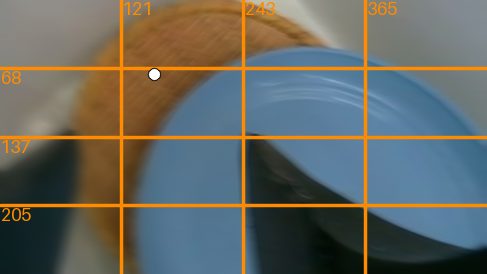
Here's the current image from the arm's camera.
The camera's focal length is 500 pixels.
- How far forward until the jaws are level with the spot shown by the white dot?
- 10.5 centimeters
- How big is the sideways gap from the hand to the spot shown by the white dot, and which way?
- Left 1.0 centimeters
